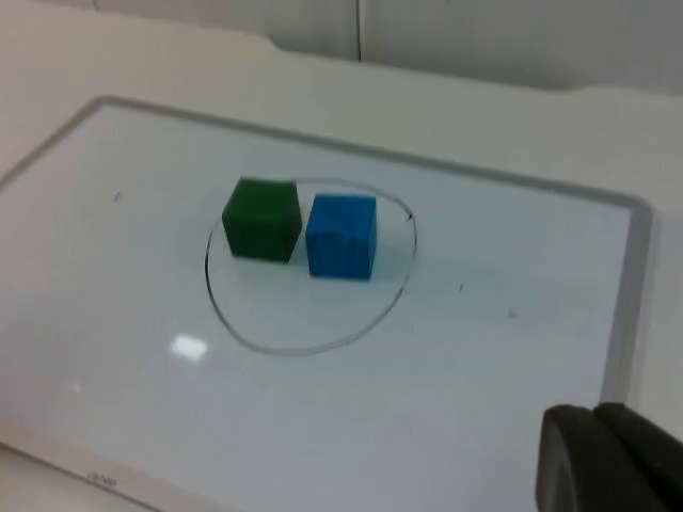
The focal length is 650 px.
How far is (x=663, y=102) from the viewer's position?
0.676 m

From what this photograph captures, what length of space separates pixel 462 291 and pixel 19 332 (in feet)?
1.110

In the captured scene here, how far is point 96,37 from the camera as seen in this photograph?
2.811 feet

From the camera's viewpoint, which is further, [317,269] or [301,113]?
[301,113]

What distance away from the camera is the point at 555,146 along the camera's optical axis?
633mm

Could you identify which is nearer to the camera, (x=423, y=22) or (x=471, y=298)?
(x=471, y=298)

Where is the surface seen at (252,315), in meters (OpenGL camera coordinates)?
(-0.067, -0.031, -0.495)

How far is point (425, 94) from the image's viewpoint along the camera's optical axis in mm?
715

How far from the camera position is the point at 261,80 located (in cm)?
75.7

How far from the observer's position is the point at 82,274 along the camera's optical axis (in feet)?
1.764

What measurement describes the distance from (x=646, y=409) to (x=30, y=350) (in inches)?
16.98

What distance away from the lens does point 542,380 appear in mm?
440

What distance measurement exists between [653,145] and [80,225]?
0.537 m

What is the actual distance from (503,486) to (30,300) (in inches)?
15.03

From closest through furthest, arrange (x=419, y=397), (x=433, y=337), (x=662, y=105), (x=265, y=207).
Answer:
1. (x=419, y=397)
2. (x=433, y=337)
3. (x=265, y=207)
4. (x=662, y=105)

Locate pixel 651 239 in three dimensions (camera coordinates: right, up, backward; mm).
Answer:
(253, 29, -533)

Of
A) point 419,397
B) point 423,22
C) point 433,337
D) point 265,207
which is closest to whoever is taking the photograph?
point 419,397

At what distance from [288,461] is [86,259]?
26.4 centimetres

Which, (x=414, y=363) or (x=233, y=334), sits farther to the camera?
(x=233, y=334)

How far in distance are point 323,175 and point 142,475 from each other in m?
0.320

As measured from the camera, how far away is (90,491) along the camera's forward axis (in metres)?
0.406

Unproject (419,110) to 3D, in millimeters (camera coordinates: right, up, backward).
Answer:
(85, 175, -693)

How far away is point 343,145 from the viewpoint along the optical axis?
646 millimetres
